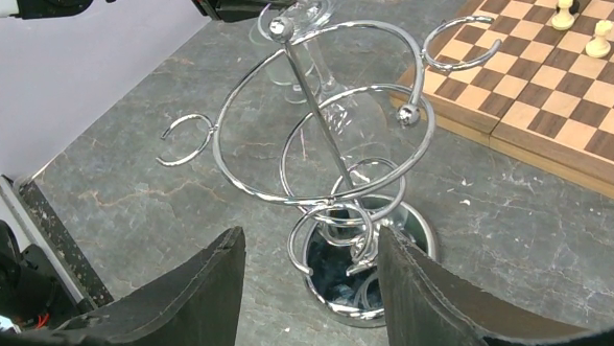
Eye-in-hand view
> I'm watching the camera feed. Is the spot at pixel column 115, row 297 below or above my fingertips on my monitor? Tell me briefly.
The spot at pixel column 115, row 297 appears below the fingertips in the 2D image.
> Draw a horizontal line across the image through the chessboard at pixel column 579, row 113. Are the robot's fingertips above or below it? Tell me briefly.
The robot's fingertips appear below the chessboard at pixel column 579, row 113 in the image.
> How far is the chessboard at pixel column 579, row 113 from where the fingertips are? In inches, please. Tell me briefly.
Something like 17.3 in.
